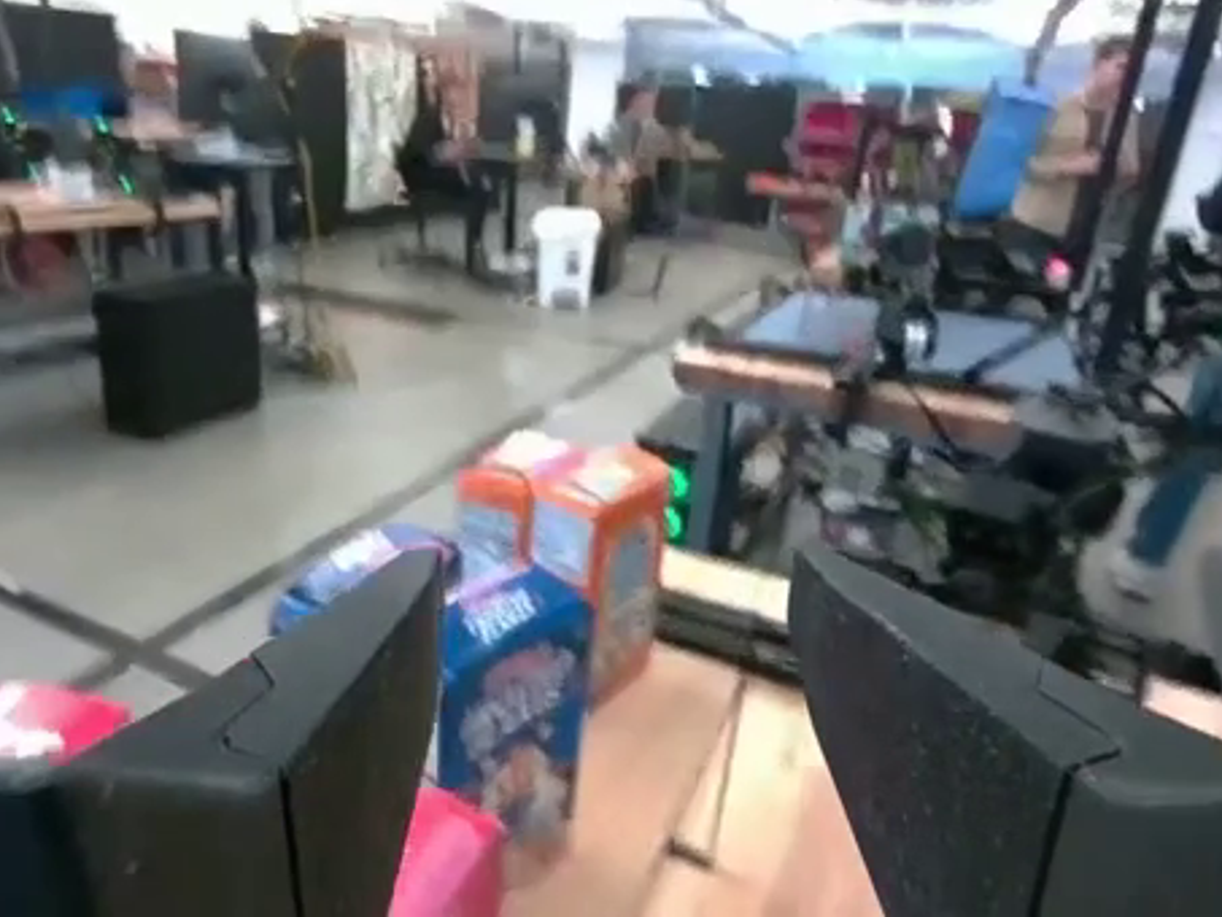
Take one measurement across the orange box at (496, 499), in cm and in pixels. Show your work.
True size ≈ 4.4 cm
Edges: (459, 481), (533, 518)
Apparent size = √((533 − 459)² + (518 − 481)²) = 83 px
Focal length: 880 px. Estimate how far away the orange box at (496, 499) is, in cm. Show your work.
Distance from the camera = focal length × true size ÷ apparent size = 880 × 4.4 ÷ 83 = 46.7 cm
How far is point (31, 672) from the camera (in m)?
2.032
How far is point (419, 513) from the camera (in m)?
3.007
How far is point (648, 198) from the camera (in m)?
6.688
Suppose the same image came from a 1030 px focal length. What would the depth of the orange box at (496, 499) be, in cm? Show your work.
Distance from the camera = focal length × true size ÷ apparent size = 1030 × 4.4 ÷ 83 = 54.6 cm
